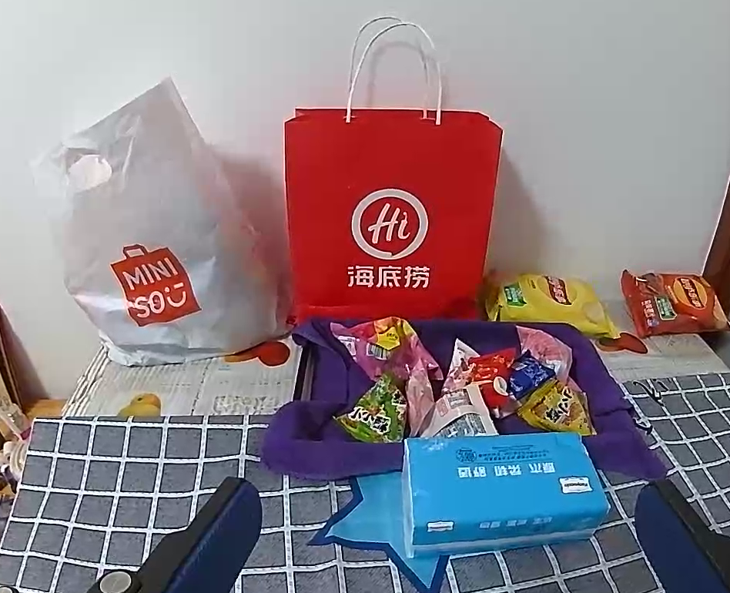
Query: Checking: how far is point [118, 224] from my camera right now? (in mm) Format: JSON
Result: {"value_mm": 444}
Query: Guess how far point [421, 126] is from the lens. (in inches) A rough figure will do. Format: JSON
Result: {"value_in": 18}
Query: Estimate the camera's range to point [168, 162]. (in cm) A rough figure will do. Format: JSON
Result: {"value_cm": 42}
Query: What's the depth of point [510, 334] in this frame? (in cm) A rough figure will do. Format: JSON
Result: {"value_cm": 56}
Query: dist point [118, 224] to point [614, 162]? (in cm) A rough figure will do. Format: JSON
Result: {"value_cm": 64}
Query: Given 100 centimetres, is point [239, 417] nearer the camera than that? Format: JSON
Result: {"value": true}
